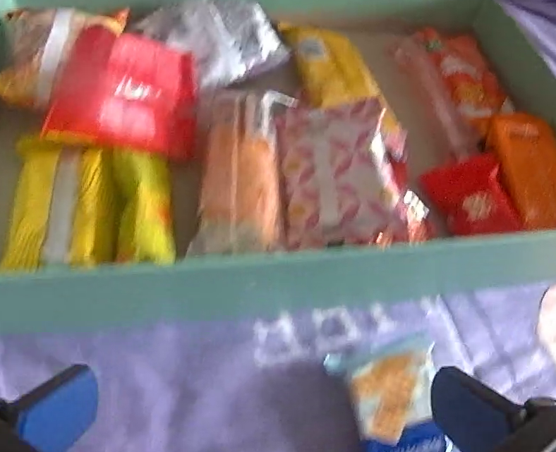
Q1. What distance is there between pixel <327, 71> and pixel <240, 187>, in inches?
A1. approximately 4.8 in

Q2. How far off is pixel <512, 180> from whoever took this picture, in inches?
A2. approximately 11.7 in

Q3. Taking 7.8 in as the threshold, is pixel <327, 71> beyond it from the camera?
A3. yes

